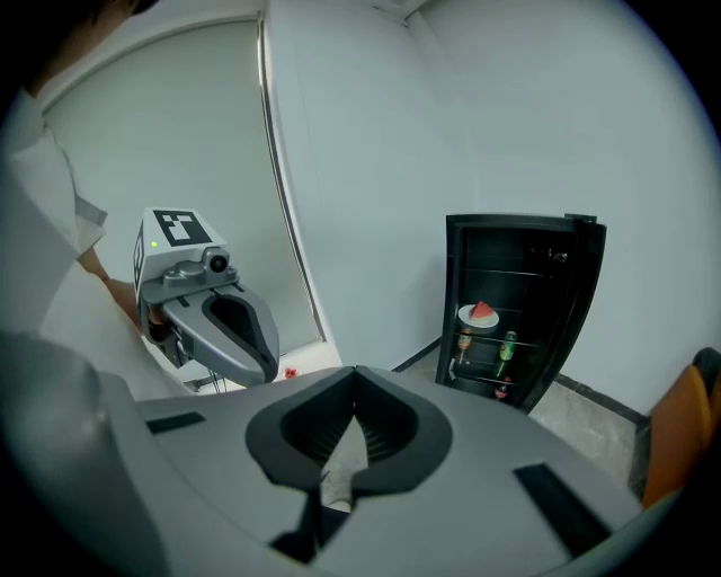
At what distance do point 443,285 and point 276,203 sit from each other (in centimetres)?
105.0

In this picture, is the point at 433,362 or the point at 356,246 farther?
the point at 433,362

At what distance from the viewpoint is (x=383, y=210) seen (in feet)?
2.309

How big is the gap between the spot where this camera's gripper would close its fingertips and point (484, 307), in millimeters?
632

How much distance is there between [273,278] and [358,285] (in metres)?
0.403

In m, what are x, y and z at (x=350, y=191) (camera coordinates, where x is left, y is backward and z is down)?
(0.038, -0.615, -0.374)

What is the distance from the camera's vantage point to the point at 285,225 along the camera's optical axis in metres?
0.696

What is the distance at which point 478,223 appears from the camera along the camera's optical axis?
1.132 ft

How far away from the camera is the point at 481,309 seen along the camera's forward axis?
1.770 feet

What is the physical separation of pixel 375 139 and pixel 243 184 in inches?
23.15

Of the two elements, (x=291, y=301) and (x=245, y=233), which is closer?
(x=245, y=233)

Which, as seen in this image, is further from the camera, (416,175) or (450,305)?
(416,175)

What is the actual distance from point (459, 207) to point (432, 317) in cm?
72.8

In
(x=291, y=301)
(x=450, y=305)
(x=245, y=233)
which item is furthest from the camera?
(x=291, y=301)

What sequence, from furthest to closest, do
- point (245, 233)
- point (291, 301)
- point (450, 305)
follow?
point (291, 301) > point (245, 233) > point (450, 305)

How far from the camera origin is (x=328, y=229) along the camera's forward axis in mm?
627

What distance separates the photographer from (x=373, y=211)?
68.5 cm

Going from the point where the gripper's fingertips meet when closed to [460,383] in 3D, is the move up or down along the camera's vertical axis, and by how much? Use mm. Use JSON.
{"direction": "down", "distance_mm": 408}

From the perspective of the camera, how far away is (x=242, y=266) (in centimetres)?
67.1

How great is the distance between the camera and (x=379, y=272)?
31.15 inches

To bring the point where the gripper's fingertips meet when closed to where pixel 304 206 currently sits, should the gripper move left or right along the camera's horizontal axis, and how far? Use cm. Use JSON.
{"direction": "left", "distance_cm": 19.3}

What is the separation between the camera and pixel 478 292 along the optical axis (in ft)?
2.220

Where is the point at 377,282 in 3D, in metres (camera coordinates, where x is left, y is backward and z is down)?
(-0.083, -0.807, -0.019)

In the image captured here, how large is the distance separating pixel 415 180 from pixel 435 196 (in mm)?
160

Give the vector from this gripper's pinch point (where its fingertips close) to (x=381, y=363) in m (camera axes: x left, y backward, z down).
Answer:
(-0.135, -0.883, 0.421)

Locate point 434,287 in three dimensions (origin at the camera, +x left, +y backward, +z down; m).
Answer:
(-0.460, -1.011, 0.010)

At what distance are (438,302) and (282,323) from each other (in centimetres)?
97.0
